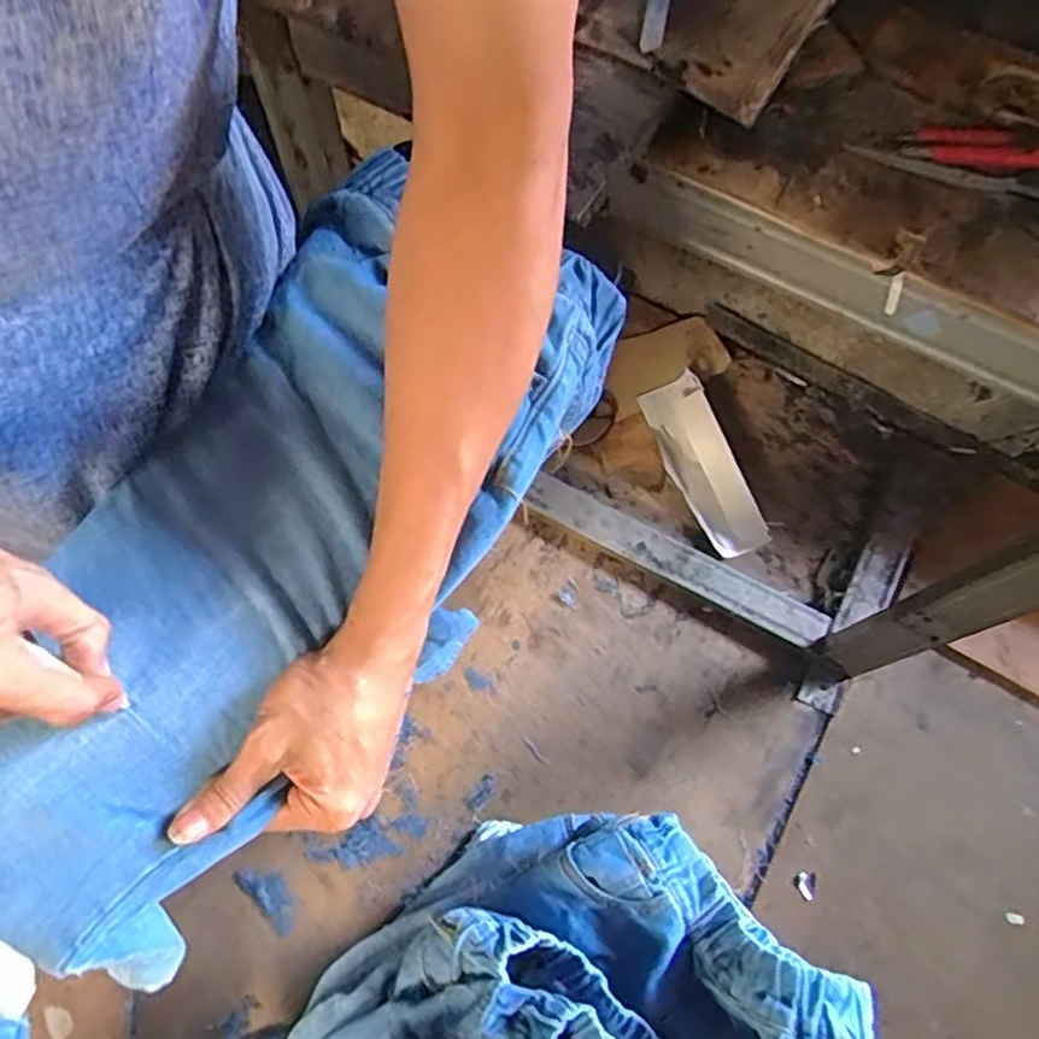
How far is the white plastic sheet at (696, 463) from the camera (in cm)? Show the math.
Endpoints: (663, 385), (743, 556)
True size ~ 30.5 cm
Size in pixels = sqrt((743 - 663)**2 + (556 - 385)**2) = 189 px
Focal length ~ 750 px
Distance from the camera = focal length * true size / size in pixels = 750 * 30.5 / 189 = 121.0 cm
